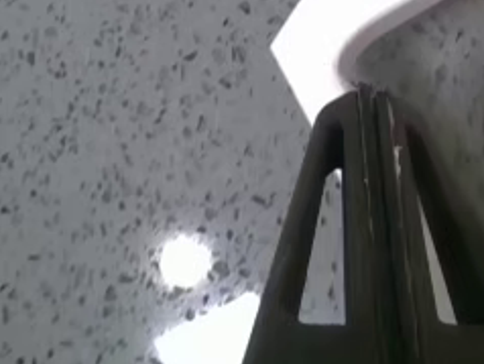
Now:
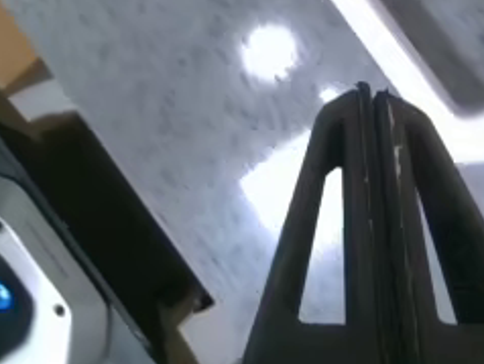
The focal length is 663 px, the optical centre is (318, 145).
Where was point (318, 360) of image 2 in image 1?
on the gripper
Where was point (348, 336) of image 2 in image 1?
on the gripper
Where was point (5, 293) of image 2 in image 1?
out of view
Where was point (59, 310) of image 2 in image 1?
out of view
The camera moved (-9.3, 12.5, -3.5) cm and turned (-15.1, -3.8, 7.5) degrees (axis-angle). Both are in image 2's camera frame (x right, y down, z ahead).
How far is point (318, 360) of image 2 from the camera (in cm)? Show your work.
Match in image 1: it moves with the camera, so can't triangulate
Estimated depth ≈ 7.3 cm
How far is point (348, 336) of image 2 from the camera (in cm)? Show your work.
Match in image 1: it moves with the camera, so can't triangulate
Estimated depth ≈ 7.6 cm
